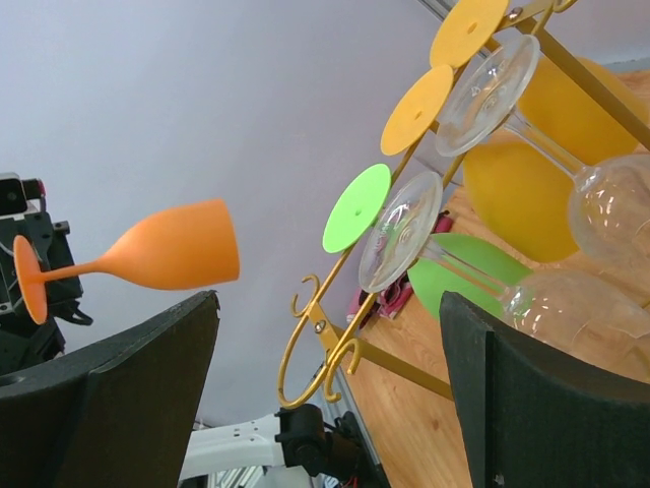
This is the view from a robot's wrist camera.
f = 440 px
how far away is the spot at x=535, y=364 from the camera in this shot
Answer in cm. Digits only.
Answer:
8.1
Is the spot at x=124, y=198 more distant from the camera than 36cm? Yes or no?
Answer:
yes
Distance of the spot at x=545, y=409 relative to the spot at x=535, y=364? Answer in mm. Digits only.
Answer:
13
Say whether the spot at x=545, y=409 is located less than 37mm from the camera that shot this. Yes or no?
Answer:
no
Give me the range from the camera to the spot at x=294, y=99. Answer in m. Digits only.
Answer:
0.840
